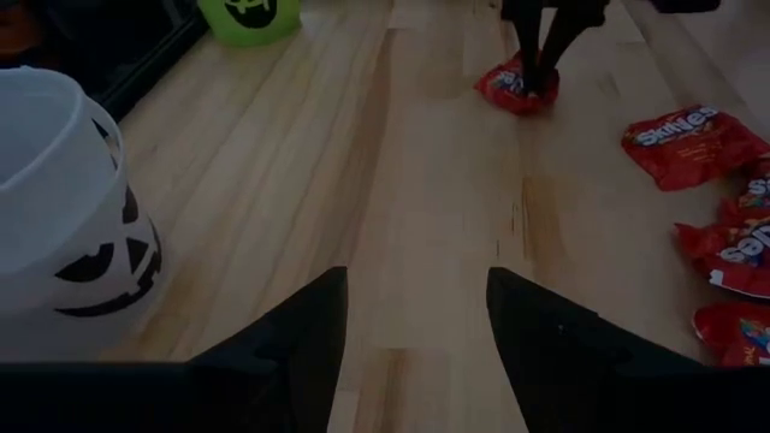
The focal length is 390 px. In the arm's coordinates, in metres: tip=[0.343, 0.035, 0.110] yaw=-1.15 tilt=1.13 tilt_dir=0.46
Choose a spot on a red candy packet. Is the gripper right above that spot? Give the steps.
Red candy packet: at (688, 146)
Spot straight below the gripper: (429, 419)
Offset right in the image ≈ 0.198 m
Offset up in the image ≈ 0.168 m
Image right, in the arm's axes = (cos(yaw), sin(yaw)) = (cos(-1.15), sin(-1.15)) = (0.408, -0.913)
Image up, in the arm's axes = (-sin(yaw), cos(yaw)) = (0.913, 0.408)
Move = offset right · image right + offset up · image up = 0.198 · (0.408, -0.913) + 0.168 · (0.913, 0.408) = (0.234, -0.112) m
Target = tip + move = (0.343, 0.035) + (0.234, -0.112) = (0.577, -0.077) m
Distance to move = √(0.234² + (-0.112)²) = 0.259 m
Lined up (within 0.02 m)? 0.259 ≥ 0.02, so no
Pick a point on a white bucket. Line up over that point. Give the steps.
White bucket: at (81, 259)
Spot straight below the gripper: (429, 419)
Offset right in the image ≈ -0.165 m
Offset up in the image ≈ 0.056 m
Image right, in the arm's axes = (cos(yaw), sin(yaw)) = (cos(-1.15), sin(-1.15)) = (0.408, -0.913)
Image up, in the arm's axes = (-sin(yaw), cos(yaw)) = (0.913, 0.408)
Move = offset right · image right + offset up · image up = -0.165 · (0.408, -0.913) + 0.056 · (0.913, 0.408) = (-0.016, 0.173) m
Target = tip + move = (0.343, 0.035) + (-0.016, 0.173) = (0.327, 0.208) m
Distance to move = √((-0.016)² + 0.173²) = 0.174 m
Lined up before moving (within 0.02 m)? 0.174 ≥ 0.02, so no
